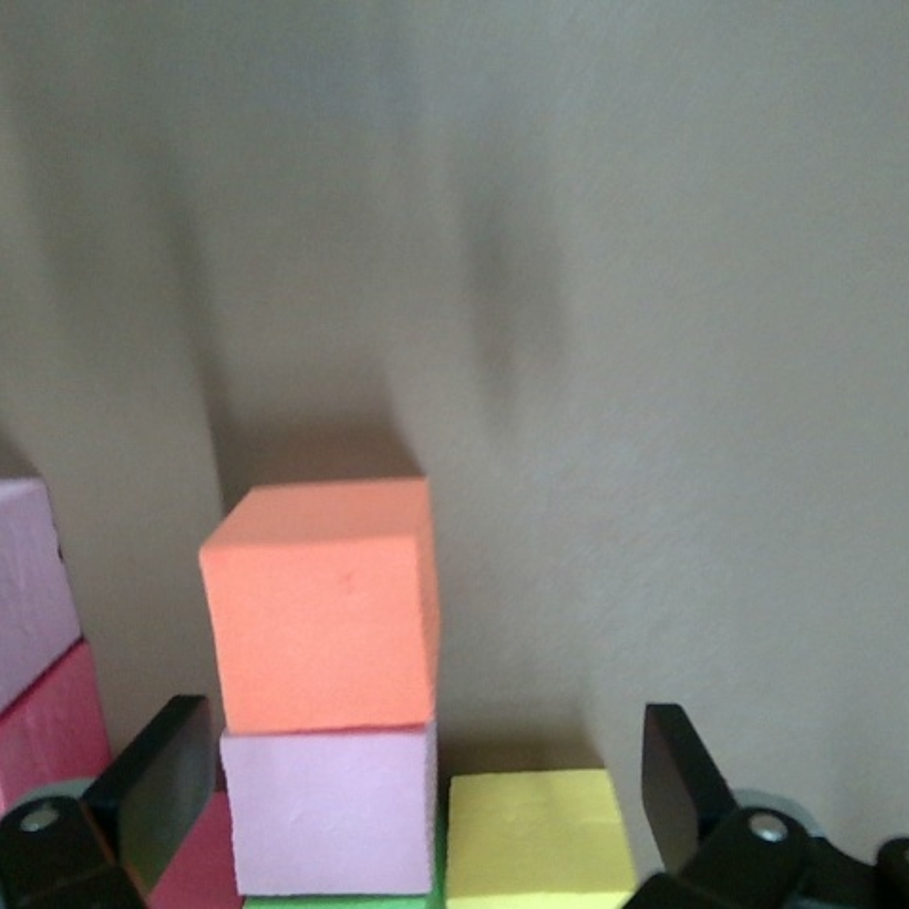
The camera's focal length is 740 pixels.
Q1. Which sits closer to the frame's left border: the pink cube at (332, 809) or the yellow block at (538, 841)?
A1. The pink cube.

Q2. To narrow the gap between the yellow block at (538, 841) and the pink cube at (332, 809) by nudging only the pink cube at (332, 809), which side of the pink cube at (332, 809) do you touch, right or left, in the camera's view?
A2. Left.

